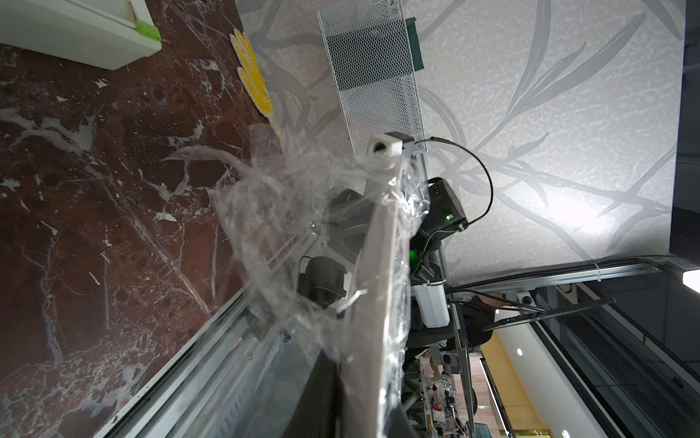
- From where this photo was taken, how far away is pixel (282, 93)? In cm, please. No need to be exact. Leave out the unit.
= 71
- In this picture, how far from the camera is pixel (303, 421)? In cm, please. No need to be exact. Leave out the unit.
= 6
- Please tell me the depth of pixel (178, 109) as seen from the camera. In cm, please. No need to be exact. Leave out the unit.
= 38
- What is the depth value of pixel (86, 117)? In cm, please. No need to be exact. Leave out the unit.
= 26
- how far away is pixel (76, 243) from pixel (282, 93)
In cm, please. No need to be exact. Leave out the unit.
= 60
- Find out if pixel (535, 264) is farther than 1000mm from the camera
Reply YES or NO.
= NO
